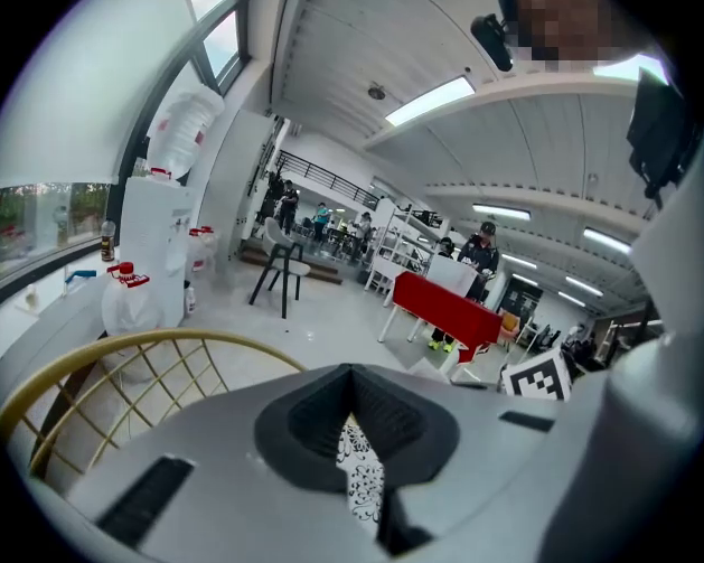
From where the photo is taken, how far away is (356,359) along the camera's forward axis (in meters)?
1.28

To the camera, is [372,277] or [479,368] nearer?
[479,368]

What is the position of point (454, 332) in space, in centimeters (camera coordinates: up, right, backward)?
(-35.3, 70.7, -102.8)

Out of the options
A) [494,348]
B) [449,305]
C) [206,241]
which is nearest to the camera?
[449,305]

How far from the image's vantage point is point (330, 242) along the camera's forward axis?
510.8 cm

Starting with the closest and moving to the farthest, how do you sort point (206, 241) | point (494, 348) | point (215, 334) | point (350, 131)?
1. point (215, 334)
2. point (206, 241)
3. point (350, 131)
4. point (494, 348)

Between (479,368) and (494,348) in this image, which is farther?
(494,348)

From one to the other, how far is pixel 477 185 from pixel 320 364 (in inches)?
155.88

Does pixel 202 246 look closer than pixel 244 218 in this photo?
Yes

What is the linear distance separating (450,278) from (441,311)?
0.975 ft

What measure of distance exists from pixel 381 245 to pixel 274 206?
2478 mm

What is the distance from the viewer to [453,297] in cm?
109.9

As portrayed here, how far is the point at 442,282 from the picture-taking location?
1.30 meters

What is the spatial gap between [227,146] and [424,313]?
250.0 centimetres

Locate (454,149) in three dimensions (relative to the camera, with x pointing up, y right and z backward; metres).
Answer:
(2.106, 1.637, -2.033)

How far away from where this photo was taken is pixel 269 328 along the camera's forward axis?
1.22 metres

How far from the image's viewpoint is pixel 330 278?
120.26 inches

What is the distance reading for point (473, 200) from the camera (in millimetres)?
3059

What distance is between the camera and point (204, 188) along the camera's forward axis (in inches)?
50.56

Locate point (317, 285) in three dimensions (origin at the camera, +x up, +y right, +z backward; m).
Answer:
(-0.070, -0.542, -2.597)

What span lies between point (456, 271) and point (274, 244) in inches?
56.82

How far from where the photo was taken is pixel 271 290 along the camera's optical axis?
1819 mm

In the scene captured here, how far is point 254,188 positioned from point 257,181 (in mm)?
153
